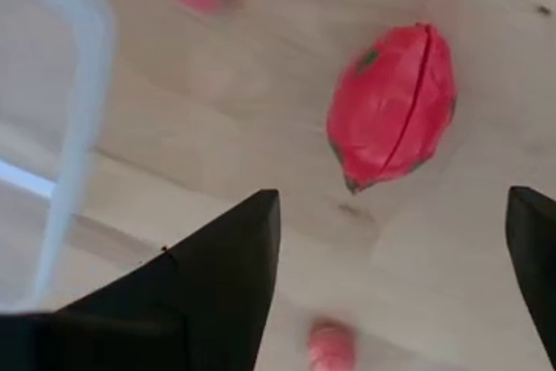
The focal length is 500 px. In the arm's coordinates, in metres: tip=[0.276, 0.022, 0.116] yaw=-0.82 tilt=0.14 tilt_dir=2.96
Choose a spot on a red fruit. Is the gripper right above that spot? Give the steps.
Red fruit: pixel (394, 94)
Spot straight below the gripper: (399, 73)
Gap right in the picture ≈ -0.002 m
Gap up in the picture ≈ -0.008 m
Picture right, in the arm's axes = (cos(yaw), sin(yaw)) = (cos(-0.82), sin(-0.82)) = (0.682, -0.731)
Picture up, in the arm's axes = (-sin(yaw), cos(yaw)) = (0.731, 0.682)
Move = gap right × picture right + gap up × picture up = -0.002 × (0.682, -0.731) + (-0.008) × (0.731, 0.682) = (-0.007, -0.004) m
Target = tip + move = (0.276, 0.022) + (-0.007, -0.004) = (0.269, 0.018) m
Length of the move = √((-0.007)² + (-0.004)²) = 0.008 m
Lined up (within 0.02 m)? 0.008 < 0.02, so yes
